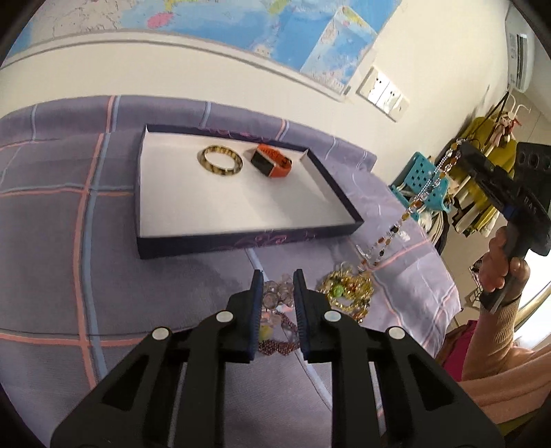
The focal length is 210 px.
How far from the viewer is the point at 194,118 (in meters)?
0.312

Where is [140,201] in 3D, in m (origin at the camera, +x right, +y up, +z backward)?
(-0.140, 0.022, -0.184)

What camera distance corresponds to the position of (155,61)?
0.215 m

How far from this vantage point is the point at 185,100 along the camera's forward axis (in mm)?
291

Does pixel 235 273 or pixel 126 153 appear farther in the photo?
pixel 126 153

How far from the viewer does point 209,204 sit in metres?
0.227

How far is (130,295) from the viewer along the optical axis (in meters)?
0.128

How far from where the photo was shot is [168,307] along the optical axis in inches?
5.49

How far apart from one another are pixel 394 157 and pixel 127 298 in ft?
3.043

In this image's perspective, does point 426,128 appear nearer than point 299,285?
No

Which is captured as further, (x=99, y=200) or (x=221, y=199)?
(x=221, y=199)

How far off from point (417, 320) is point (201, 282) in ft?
1.052

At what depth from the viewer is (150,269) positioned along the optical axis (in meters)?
0.151

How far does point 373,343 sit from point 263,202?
0.752 ft

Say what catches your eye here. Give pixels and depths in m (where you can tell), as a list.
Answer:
- bead necklace (395, 228)
- pink beads (275, 296): 0.127 m
- tray (241, 237): 0.192 m

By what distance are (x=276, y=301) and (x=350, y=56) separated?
48.9 centimetres

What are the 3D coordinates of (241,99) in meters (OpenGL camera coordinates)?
(-0.067, 0.232, -0.346)

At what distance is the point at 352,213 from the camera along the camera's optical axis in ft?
1.054
